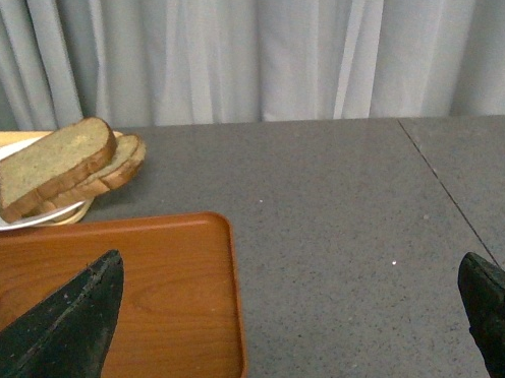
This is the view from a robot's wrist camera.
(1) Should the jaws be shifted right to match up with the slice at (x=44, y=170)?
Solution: no
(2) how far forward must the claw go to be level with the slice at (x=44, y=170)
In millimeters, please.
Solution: Roughly 325 mm.
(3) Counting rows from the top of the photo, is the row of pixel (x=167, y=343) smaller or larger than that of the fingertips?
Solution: Larger.
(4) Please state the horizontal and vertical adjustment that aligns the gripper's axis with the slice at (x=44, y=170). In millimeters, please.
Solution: Left: 254 mm / down: 160 mm.
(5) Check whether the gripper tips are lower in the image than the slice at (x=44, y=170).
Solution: Yes.
